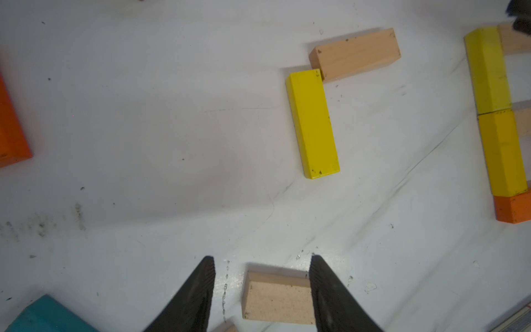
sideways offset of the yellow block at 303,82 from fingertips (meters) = right by 0.03
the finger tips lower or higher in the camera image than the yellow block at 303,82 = lower
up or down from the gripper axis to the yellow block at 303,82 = up
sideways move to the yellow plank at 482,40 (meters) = right by 0.24
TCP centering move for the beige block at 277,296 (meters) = right by 0.01 / down by 0.08
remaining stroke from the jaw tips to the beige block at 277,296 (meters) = 0.03
